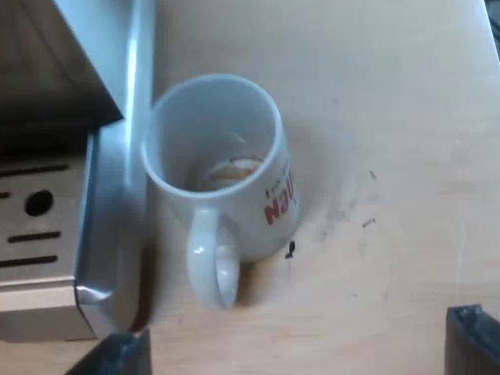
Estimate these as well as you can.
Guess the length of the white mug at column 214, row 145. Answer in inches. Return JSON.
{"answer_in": 4.9}
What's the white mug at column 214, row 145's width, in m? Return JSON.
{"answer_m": 0.074}
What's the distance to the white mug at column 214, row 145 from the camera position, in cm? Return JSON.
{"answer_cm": 40.1}
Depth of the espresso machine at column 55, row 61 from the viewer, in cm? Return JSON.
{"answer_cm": 36.4}
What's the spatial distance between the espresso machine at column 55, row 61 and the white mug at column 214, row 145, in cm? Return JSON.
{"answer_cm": 10.7}
